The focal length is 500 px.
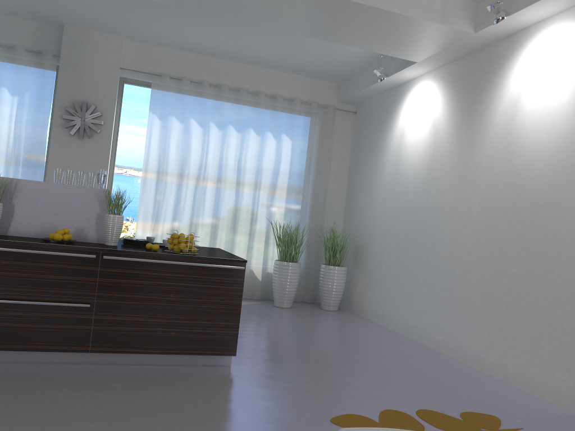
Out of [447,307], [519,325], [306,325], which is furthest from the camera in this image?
[306,325]

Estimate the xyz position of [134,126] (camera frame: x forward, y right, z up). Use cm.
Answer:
(713, -219, 127)

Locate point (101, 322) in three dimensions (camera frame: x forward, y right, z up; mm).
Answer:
(3625, -1351, -783)

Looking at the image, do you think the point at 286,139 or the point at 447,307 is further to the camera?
the point at 286,139

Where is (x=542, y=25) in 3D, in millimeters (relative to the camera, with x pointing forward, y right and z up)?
(4391, 2250, 1676)

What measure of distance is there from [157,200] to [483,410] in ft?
16.5

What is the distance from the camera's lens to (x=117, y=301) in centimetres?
366

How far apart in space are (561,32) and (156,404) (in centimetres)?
426

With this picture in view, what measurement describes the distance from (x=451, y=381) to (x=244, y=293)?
3.83m

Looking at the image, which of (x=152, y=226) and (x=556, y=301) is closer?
(x=556, y=301)

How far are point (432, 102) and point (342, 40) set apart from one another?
1.39 m

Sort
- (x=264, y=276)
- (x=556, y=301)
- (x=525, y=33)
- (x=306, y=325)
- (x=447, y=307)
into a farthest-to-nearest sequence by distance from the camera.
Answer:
(x=264, y=276) → (x=306, y=325) → (x=447, y=307) → (x=525, y=33) → (x=556, y=301)

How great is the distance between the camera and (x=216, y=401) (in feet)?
10.4

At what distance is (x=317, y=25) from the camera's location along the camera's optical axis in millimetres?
5017

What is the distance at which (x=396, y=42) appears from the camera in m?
5.24

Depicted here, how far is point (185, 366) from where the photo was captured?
3.84 meters

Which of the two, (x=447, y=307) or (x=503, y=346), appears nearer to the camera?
(x=503, y=346)

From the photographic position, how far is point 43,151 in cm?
659

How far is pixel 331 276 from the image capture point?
7141mm

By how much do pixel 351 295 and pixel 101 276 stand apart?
4501 millimetres

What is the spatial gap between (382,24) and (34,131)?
15.2 feet

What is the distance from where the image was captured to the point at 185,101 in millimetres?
7116

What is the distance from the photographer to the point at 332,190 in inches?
313
